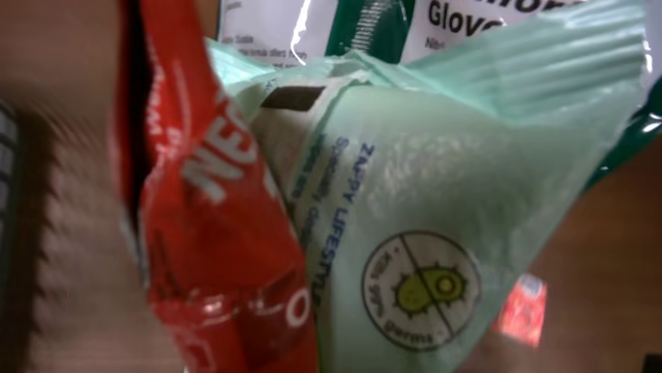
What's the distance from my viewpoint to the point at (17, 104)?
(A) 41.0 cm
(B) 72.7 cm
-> A
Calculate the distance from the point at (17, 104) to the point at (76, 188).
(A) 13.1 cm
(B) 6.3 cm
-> A
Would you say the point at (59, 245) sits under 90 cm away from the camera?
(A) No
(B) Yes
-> B
